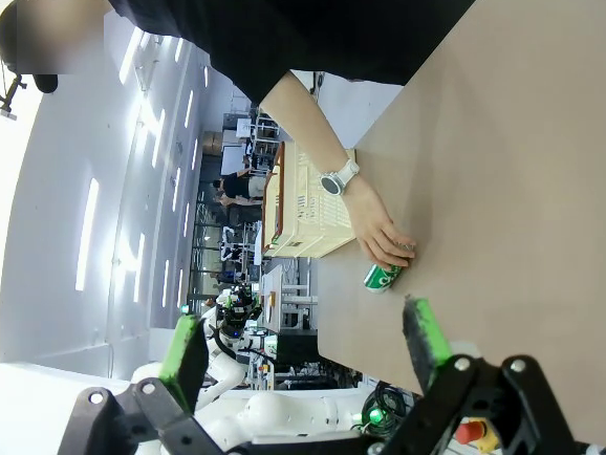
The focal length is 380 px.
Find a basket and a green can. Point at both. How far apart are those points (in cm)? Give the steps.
Basket: pixel (305, 219), depth ≈ 94.6 cm
Green can: pixel (377, 281), depth ≈ 72.6 cm
Offset in the image plane ≈ 18.4 cm
Depth offset = 94.6 - 72.6 = 22.0 cm
Straight-line distance = √(offset in the image plane² + depth offset²) = √(18.4² + 22.0²) = 28.7 cm
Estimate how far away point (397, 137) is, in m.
0.779
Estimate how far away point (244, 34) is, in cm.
58.0
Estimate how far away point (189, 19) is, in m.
0.580
